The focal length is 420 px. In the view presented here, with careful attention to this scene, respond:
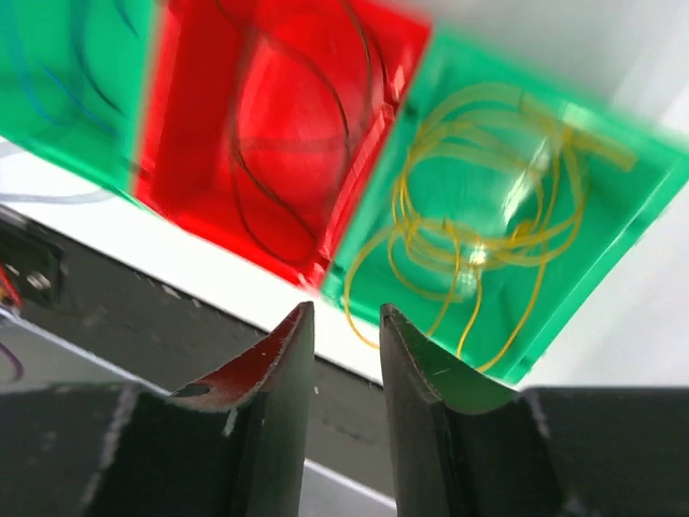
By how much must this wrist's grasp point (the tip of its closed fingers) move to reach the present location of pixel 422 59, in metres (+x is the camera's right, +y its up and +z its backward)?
(0.034, 0.098, -0.025)

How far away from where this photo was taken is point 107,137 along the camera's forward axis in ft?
1.014

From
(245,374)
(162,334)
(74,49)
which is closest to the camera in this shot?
(245,374)

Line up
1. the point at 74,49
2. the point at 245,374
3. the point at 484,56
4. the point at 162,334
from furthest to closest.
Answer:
the point at 162,334 → the point at 74,49 → the point at 484,56 → the point at 245,374

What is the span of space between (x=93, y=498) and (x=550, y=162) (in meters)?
0.263

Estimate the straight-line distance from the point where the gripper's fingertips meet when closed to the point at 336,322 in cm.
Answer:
19.1

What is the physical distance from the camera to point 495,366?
0.239 m

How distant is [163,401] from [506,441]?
0.030 metres

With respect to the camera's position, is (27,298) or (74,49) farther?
(27,298)

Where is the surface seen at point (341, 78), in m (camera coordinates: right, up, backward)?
(-0.002, 0.109, -0.258)

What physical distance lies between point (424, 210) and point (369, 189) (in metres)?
0.081

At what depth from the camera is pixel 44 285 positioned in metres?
0.397

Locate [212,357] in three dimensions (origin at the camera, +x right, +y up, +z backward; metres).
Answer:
(-0.121, -0.093, -0.380)

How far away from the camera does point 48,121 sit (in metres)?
0.291

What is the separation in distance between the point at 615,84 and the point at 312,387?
305 millimetres

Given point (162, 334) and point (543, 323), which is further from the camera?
point (162, 334)

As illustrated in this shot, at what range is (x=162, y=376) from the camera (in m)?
0.406

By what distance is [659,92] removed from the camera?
0.730 ft

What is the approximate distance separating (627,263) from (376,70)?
19.9cm

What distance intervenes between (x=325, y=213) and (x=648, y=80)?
20.3 centimetres

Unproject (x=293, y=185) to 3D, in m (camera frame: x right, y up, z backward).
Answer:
(-0.036, 0.049, -0.295)

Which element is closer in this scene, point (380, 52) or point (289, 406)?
point (289, 406)

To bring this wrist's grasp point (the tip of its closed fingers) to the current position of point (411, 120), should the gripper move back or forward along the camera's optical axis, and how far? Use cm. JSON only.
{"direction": "forward", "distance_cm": 3.6}

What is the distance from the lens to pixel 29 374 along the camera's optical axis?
0.461 meters

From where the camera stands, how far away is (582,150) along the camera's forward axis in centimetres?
22.2

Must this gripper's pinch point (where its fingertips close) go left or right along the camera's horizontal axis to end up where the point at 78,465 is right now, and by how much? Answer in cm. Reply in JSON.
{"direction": "left", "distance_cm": 1.8}

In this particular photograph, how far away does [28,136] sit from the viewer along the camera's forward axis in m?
0.282
